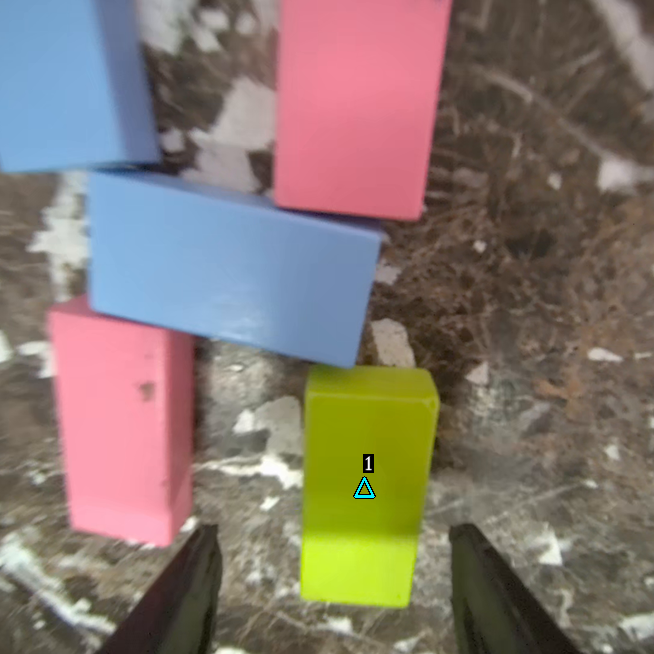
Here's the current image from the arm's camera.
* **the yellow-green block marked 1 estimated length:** 2.4in.
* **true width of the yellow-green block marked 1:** 1.2in.
